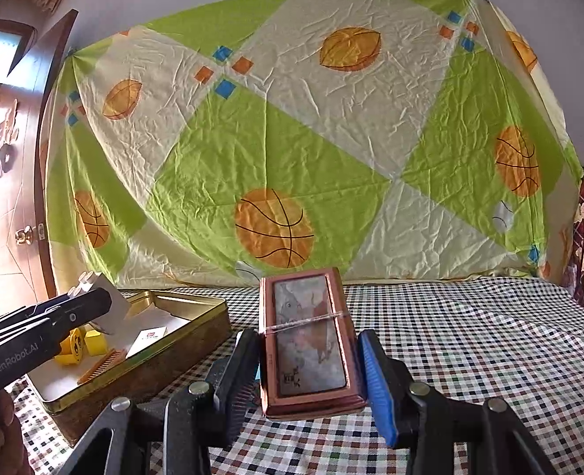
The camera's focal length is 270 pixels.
As far as I can tell, pixel (181, 345) is 26.7 centimetres from the camera.
Behind pixel (269, 469), at a greater camera distance, sits pixel (140, 64), by 38.5 centimetres.
The estimated depth of pixel (182, 178) from the camera is 53.6 centimetres.
The z-distance from the camera to pixel (374, 198) is 48.7 centimetres.
From the viewpoint of this photo, pixel (139, 145) is 54.0 centimetres away.
